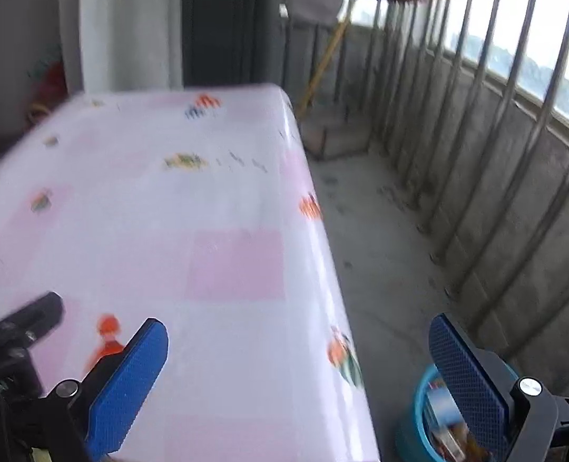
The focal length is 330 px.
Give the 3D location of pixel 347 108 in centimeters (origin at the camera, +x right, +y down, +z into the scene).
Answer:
(34.7, -67.7, 168.4)

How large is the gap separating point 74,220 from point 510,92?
96.0cm

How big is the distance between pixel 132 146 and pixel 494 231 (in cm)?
89.1

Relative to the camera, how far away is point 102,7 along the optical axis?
0.742 m

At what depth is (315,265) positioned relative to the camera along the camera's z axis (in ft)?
1.071

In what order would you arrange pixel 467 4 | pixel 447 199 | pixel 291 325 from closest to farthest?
pixel 291 325 < pixel 467 4 < pixel 447 199

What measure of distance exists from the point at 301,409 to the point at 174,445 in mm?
97

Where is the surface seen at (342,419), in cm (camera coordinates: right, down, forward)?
(4.2, 14.0, 20.9)

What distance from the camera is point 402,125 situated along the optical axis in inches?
54.94

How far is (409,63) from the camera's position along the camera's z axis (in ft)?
4.180

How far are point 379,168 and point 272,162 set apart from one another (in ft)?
3.695

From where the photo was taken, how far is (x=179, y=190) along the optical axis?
40.8cm

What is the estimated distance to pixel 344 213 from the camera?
1.190 m

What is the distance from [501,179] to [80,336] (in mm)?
991

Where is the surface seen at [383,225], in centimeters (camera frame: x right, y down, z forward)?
(36.4, -2.1, 116.1)

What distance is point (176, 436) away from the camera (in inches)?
7.43

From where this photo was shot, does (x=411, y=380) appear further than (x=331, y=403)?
Yes

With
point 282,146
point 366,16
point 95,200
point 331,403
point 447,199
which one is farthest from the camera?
point 366,16

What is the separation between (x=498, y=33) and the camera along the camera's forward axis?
64.5 centimetres

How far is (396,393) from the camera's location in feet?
2.234

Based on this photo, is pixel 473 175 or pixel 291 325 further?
pixel 473 175

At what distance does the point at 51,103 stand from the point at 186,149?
120.0cm

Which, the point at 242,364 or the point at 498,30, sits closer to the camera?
the point at 242,364
